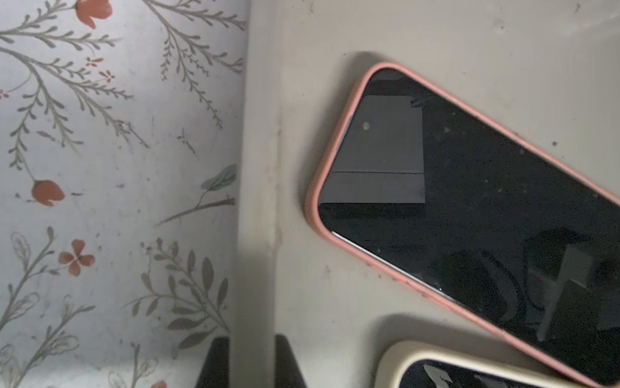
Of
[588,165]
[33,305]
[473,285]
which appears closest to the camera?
[33,305]

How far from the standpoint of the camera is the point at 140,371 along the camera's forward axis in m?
0.119

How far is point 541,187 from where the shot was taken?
0.487 feet

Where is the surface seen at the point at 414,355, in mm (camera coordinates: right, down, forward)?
(35, 53, 132)

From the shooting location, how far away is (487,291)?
0.142 m

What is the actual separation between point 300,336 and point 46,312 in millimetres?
94

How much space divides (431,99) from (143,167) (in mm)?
116

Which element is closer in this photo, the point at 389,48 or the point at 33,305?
the point at 33,305

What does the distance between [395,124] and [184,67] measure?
8.9 centimetres

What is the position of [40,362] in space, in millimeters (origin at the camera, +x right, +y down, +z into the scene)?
(-98, 58, 108)

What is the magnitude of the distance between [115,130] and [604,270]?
19.7 cm

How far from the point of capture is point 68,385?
111 mm

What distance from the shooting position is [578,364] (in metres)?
0.151

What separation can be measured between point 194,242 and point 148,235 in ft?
0.060

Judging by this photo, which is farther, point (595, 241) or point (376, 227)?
point (595, 241)

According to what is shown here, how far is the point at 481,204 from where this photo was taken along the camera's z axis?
14.2 cm

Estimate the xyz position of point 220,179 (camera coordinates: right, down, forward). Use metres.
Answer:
(-0.038, -0.006, 0.132)

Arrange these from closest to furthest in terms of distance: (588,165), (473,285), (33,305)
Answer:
1. (33,305)
2. (473,285)
3. (588,165)

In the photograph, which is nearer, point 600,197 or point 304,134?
point 304,134

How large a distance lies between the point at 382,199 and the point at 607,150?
10.7cm

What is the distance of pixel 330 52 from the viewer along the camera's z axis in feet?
0.460

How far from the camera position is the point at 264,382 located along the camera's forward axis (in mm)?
66

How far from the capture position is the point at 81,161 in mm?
116
